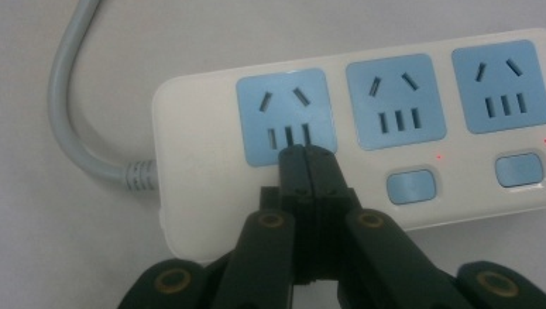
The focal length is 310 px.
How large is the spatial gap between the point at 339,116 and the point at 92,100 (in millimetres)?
115

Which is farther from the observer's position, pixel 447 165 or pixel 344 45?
pixel 344 45

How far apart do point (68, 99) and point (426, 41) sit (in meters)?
0.176

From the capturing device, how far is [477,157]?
0.372ft

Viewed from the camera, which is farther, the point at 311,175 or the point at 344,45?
the point at 344,45

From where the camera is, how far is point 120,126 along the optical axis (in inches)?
5.68

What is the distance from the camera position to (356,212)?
7.3 centimetres

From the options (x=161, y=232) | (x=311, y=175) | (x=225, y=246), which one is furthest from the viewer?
(x=161, y=232)

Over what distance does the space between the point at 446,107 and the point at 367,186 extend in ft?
0.142

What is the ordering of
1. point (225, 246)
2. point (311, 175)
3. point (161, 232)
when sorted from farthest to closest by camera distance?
point (161, 232)
point (225, 246)
point (311, 175)

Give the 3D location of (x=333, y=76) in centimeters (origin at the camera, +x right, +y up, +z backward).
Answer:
(2.3, 3.0, -11.6)

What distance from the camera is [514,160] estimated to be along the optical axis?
0.113 meters

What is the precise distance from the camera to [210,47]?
0.149 metres

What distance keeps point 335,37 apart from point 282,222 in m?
0.112

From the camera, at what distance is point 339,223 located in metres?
0.076

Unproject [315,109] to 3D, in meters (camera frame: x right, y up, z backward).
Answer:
(0.016, 0.017, -0.114)

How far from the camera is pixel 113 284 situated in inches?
5.36

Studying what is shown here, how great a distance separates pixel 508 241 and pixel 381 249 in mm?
120

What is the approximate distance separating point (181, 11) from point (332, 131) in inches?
3.88

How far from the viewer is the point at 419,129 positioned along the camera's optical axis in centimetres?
11.4

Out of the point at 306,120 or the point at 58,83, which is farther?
the point at 58,83

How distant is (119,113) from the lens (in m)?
0.145

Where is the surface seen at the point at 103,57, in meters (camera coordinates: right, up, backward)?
(-0.082, 0.047, -0.147)
